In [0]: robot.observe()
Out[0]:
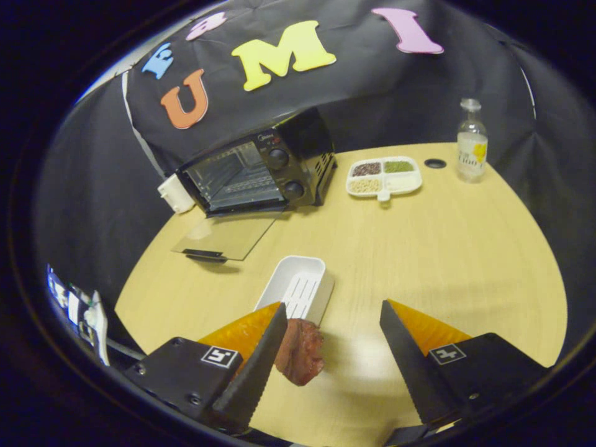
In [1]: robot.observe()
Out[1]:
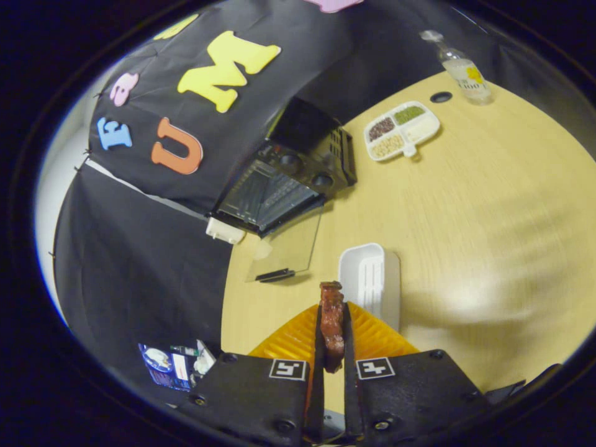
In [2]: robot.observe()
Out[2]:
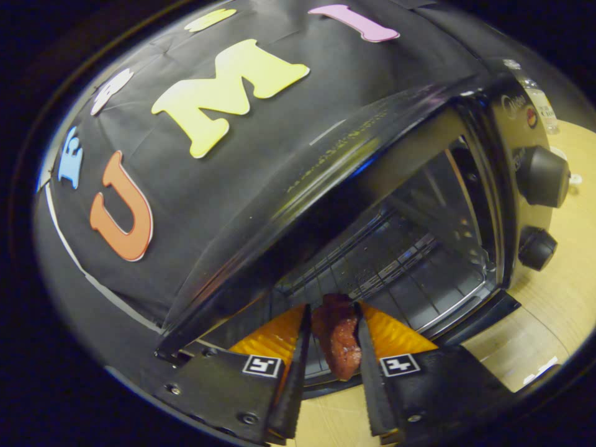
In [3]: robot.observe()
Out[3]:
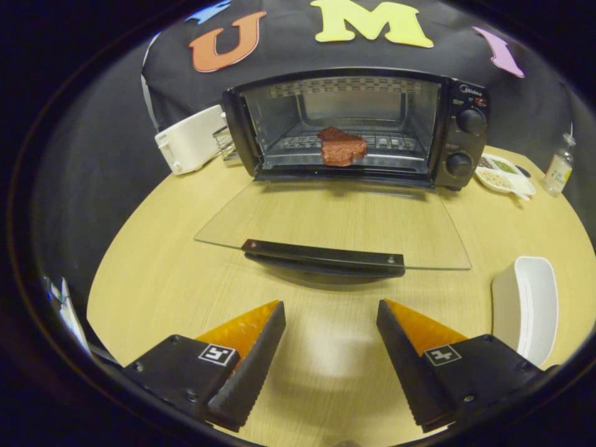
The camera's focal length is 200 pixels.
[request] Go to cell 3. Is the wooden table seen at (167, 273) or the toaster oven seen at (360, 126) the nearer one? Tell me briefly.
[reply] The wooden table, it seems.
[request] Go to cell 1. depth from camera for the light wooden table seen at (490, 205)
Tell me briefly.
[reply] That's 5.9 inches.
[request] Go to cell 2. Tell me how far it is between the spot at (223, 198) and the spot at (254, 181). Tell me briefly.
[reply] That's roughly 3.3 inches.
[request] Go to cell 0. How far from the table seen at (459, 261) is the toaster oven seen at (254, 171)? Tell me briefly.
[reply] Straight line: 23.6 inches.
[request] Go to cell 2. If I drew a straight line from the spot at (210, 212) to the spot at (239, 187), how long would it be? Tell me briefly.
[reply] Looks like 3.9 inches.
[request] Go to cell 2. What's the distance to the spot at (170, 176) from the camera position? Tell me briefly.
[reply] The spot at (170, 176) sits about 16.1 inches away.
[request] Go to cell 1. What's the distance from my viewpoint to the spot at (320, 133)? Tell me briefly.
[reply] The camera is 14.9 inches from the spot at (320, 133).
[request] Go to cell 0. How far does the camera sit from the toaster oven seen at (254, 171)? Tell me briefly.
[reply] 24.1 inches.
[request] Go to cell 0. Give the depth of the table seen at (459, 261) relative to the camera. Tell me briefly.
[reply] It's 7.4 inches away.
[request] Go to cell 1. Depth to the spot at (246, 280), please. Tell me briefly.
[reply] The depth is 24.3 inches.
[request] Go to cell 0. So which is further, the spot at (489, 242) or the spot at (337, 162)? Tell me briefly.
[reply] I think the spot at (337, 162).
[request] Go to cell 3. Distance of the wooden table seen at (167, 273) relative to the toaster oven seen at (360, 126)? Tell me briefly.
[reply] The distance is about 18.4 inches.
